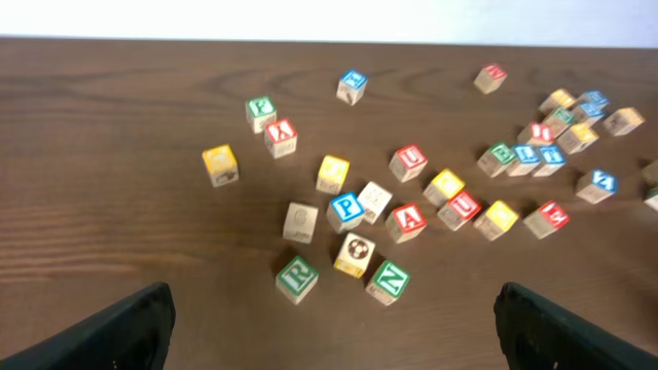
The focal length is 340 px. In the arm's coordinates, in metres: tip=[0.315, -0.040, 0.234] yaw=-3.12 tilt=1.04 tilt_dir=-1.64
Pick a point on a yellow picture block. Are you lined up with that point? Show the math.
Yellow picture block: at (356, 252)
Spot straight below the gripper: (285, 368)
Error right in the image ≈ 0.060 m
Error up in the image ≈ 0.101 m
Image right, in the arm's axes = (cos(yaw), sin(yaw)) = (cos(-3.12), sin(-3.12)) = (-1.000, -0.022)
Image up, in the arm's axes = (-sin(yaw), cos(yaw)) = (0.022, -1.000)
Move = error right × image right + error up × image up = 0.060 × (-1.000, -0.022) + 0.101 × (0.022, -1.000) = (-0.058, -0.102) m
Goal = tip + move = (0.315, -0.040) + (-0.058, -0.102) = (0.257, -0.142) m
Distance to move = √((-0.058)² + (-0.102)²) = 0.117 m
Lined up (within 0.02 m)? 0.117 ≥ 0.02, so no
